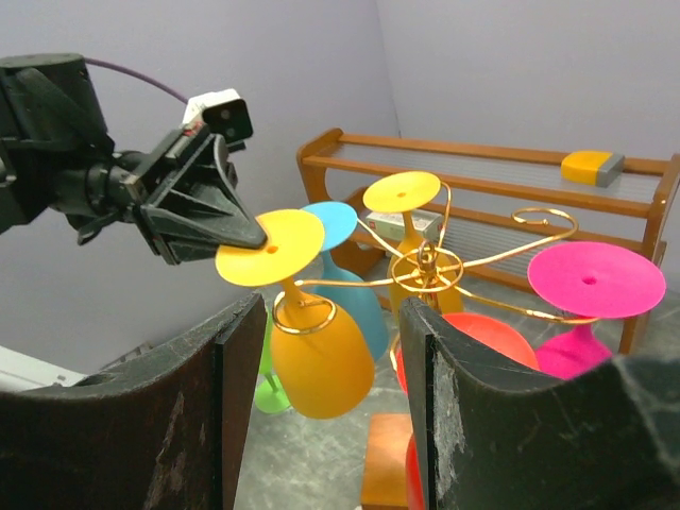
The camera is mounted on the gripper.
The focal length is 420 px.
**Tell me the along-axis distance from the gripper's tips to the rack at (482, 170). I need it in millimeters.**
approximately 335mm

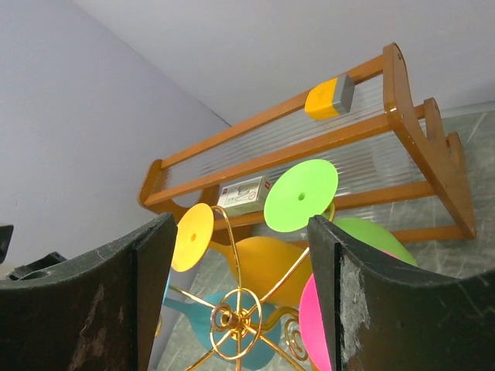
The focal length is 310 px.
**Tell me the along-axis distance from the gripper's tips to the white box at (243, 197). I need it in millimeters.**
approximately 252mm

